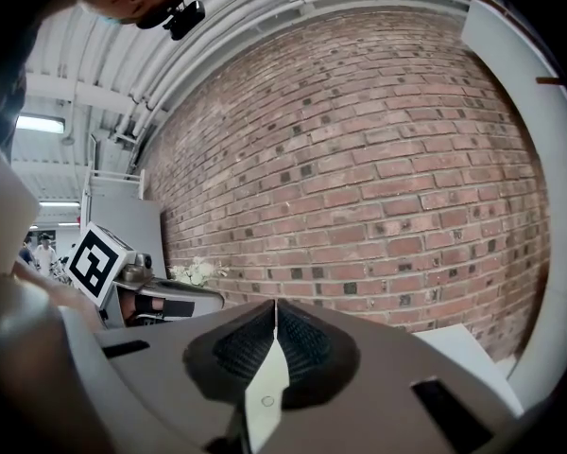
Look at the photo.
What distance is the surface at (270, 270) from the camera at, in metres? 0.530 metres
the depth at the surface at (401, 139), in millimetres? 335 millimetres
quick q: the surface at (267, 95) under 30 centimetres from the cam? no
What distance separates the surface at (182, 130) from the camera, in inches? 33.1 inches
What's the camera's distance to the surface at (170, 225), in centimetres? 87.2 centimetres
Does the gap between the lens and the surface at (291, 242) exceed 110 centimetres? no
